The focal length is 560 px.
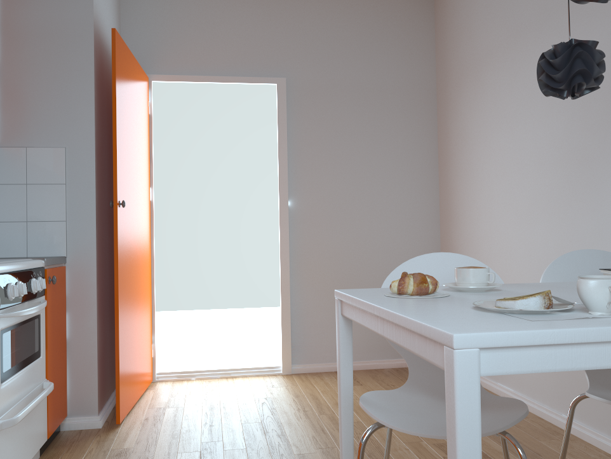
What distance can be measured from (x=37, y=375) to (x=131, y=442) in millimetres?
569

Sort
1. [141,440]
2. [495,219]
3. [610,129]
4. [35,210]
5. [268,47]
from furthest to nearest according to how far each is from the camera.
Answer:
[268,47] > [495,219] > [35,210] > [141,440] > [610,129]

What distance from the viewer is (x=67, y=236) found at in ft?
9.24

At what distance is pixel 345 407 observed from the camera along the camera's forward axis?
1.65m

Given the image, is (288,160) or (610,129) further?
(288,160)

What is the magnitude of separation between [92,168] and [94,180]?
0.06 m

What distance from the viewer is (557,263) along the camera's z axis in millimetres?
1949

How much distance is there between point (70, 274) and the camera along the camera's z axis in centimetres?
281

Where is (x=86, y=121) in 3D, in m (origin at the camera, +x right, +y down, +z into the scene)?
(-1.11, -0.55, 2.84)

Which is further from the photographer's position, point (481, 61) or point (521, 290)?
point (481, 61)

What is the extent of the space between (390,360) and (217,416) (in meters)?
1.51

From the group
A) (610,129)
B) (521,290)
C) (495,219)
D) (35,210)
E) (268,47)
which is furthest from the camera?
(268,47)

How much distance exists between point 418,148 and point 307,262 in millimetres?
1164

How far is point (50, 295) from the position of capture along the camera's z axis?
2.52m

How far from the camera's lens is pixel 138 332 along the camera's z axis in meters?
3.30

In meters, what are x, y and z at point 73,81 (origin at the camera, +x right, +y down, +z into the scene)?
(-1.18, -0.75, 2.84)

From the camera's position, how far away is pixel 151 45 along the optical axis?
150 inches

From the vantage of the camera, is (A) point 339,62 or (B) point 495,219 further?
(A) point 339,62

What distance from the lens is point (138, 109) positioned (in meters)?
3.40

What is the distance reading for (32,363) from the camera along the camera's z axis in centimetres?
225

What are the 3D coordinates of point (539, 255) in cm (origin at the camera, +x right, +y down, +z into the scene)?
(120, 13, 290)

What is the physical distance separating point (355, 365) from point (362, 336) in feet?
0.67

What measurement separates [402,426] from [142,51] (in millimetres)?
3219
